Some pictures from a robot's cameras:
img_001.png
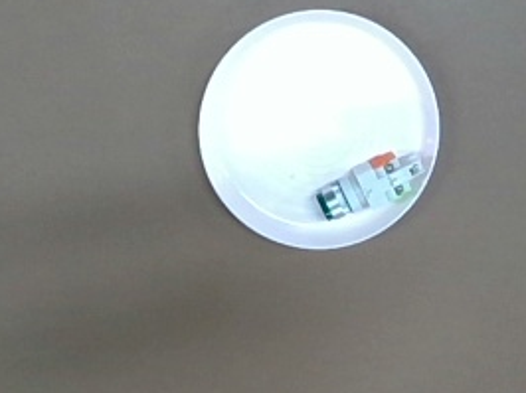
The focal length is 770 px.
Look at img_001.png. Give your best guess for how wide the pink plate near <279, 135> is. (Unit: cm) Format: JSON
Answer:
{"estimate_cm": 18.6}
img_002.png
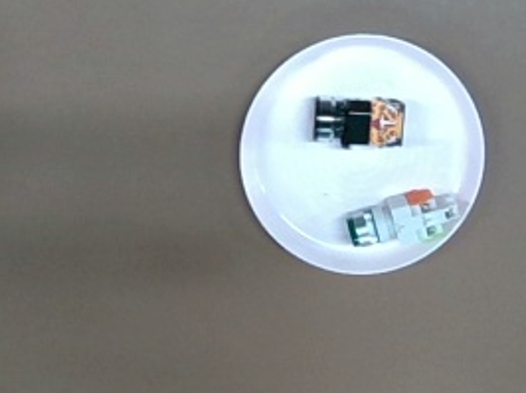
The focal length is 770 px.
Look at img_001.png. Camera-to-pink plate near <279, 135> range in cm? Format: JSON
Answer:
{"estimate_cm": 60.2}
